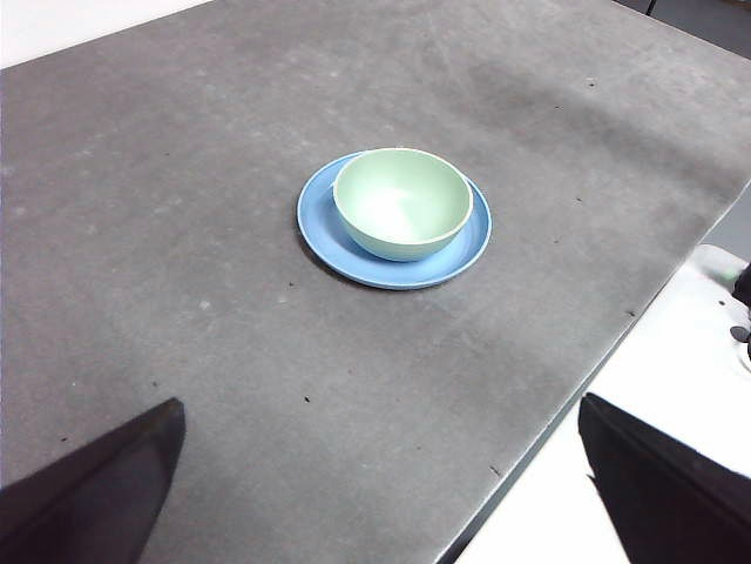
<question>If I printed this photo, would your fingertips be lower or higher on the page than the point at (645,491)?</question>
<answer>The fingertips are higher in the photo.</answer>
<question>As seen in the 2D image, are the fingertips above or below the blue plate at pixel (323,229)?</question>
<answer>In the 2D image, the fingertips are below the blue plate at pixel (323,229).</answer>
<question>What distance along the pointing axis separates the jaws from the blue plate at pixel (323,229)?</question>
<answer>Around 425mm to go.</answer>
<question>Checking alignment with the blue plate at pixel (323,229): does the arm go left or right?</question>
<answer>Left for the blue plate at pixel (323,229).</answer>
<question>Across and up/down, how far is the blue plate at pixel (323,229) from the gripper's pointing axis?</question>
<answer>It's 64mm to the left and 69mm down in the gripper's frame.</answer>
